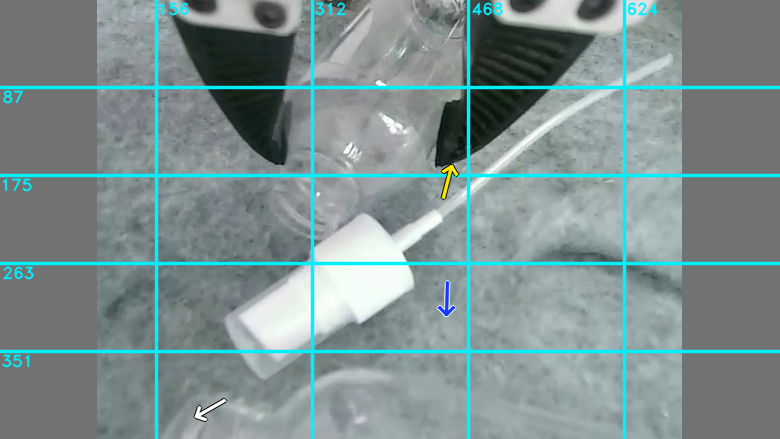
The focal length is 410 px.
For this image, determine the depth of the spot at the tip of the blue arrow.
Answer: 5 inches from the camera.
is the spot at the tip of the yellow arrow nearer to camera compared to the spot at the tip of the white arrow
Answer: no
